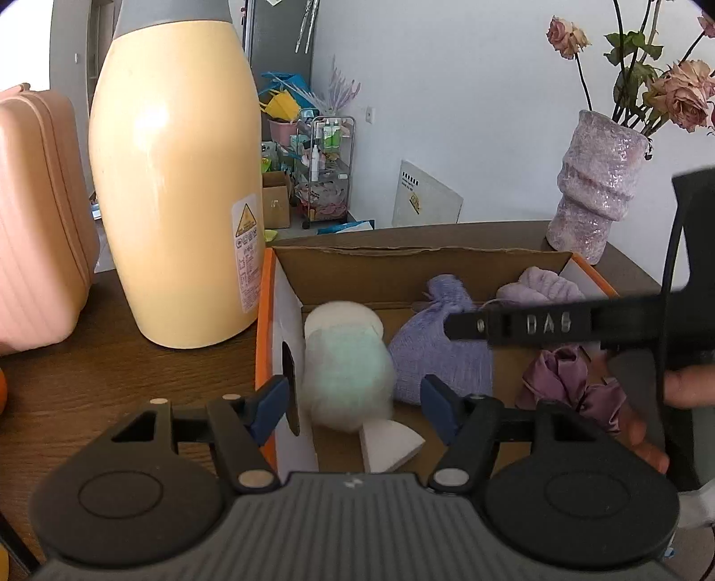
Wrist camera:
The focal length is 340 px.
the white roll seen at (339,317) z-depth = 26.1 centimeters
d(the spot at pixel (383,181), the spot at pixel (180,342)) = 144.5 centimeters
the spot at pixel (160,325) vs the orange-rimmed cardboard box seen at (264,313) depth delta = 4.0 centimeters
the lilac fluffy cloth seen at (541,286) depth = 29.0 centimeters
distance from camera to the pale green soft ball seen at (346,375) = 20.2 centimeters
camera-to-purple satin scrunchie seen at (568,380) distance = 20.7 centimeters
